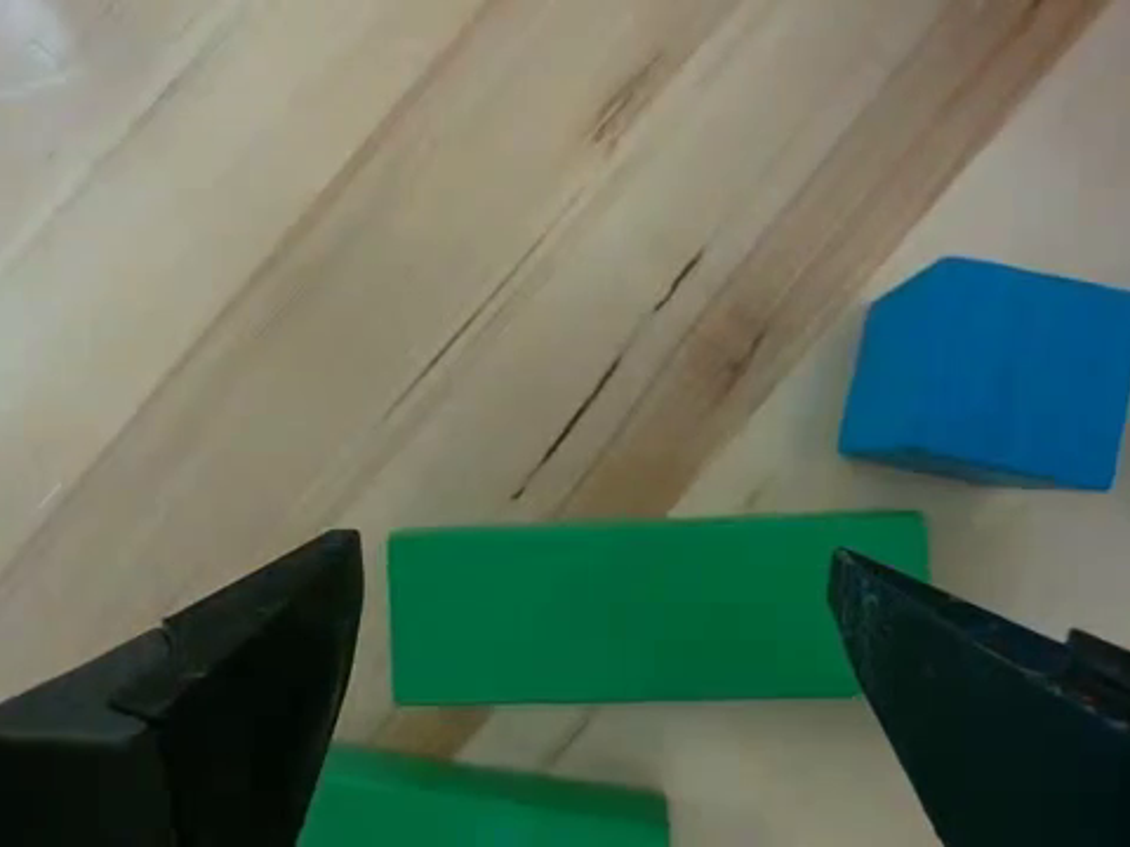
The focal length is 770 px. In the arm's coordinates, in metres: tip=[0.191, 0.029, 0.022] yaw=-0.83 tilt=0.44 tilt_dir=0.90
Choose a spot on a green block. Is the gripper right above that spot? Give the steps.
Green block: pixel (620, 610)
Where the gripper would land: (589, 554)
Error right in the picture ≈ 0.005 m
Error up in the picture ≈ -0.009 m
Picture right, in the arm's axes = (cos(yaw), sin(yaw)) = (cos(-0.83), sin(-0.83)) = (0.675, -0.738)
Picture up, in the arm's axes = (-sin(yaw), cos(yaw)) = (0.738, 0.675)
Move = error right · picture right + error up · picture up = 0.005 · (0.675, -0.738) + (-0.009) · (0.738, 0.675) = (-0.003, -0.010) m
Target = tip + move = (0.191, 0.029) + (-0.003, -0.010) = (0.188, 0.019) m
Distance to move = √((-0.003)² + (-0.010)²) = 0.010 m
Lined up (within 0.02 m)? 0.010 < 0.02, so yes
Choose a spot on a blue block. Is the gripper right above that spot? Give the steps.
Blue block: pixel (1001, 344)
Where the gripper would land: (589, 554)
Error right in the picture ≈ 0.059 m
Error up in the picture ≈ 0.031 m
Picture right, in the arm's axes = (cos(yaw), sin(yaw)) = (cos(-0.83), sin(-0.83)) = (0.675, -0.738)
Picture up, in the arm's axes = (-sin(yaw), cos(yaw)) = (0.738, 0.675)
Move = error right · picture right + error up · picture up = 0.059 · (0.675, -0.738) + 0.031 · (0.738, 0.675) = (0.063, -0.023) m
Target = tip + move = (0.191, 0.029) + (0.063, -0.023) = (0.254, 0.006) m
Distance to move = √(0.063² + (-0.023)²) = 0.067 m
Lined up (within 0.02 m)? 0.067 ≥ 0.02, so no
